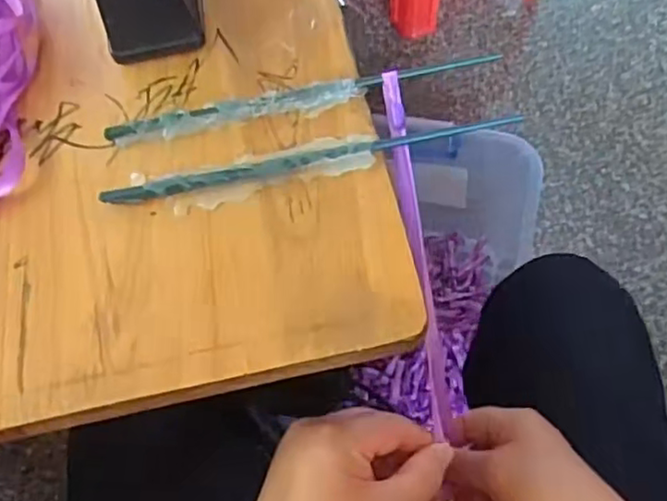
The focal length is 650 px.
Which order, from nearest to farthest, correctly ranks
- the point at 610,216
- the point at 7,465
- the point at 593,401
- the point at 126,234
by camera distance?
the point at 126,234 → the point at 593,401 → the point at 7,465 → the point at 610,216

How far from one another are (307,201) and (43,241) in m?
0.147

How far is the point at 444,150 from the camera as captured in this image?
3.194 feet

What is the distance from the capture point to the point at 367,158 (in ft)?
1.195

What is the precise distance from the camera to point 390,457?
360 millimetres

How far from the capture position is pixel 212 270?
1.117 ft

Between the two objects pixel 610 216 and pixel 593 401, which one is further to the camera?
pixel 610 216

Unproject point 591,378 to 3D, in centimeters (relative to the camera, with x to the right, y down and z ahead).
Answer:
(23.6, 11.7, 59.6)

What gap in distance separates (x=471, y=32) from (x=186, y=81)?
1167 mm

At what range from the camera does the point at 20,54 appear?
43.3 centimetres

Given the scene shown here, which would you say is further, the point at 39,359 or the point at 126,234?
the point at 126,234

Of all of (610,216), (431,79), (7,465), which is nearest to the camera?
(7,465)

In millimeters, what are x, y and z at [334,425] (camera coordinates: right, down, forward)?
(1, 94, 352)

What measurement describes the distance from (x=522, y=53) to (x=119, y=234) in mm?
1233

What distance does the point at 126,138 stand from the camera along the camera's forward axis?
15.18 inches

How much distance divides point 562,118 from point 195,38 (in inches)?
40.95

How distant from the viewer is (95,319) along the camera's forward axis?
1.084ft

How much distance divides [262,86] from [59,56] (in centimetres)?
14.5

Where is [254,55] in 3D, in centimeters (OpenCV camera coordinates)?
(-5.1, -12.5, 41.9)

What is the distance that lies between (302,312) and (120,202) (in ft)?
0.414

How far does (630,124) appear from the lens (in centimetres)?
127.2

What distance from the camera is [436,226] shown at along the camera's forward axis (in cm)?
112.1

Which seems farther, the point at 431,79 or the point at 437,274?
the point at 431,79
